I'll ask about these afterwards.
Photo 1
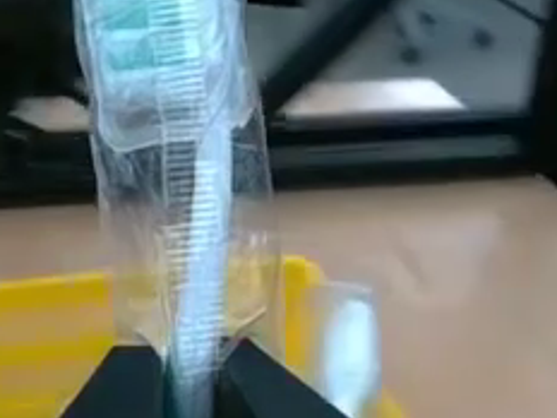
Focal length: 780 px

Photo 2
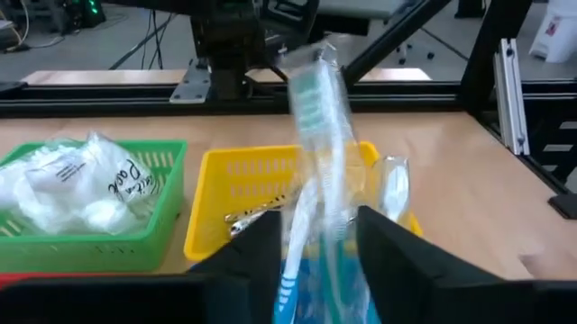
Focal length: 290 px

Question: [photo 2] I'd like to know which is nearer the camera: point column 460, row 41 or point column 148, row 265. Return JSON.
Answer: {"estimate": "point column 148, row 265"}

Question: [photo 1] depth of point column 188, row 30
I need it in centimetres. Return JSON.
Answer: {"estimate_cm": 10.7}

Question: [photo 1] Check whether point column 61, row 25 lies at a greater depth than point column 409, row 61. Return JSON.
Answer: {"estimate": false}

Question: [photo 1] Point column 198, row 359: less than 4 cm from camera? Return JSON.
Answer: {"estimate": false}

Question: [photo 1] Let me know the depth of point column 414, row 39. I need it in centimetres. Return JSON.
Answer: {"estimate_cm": 335.1}

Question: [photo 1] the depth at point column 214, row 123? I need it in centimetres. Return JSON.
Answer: {"estimate_cm": 10.6}

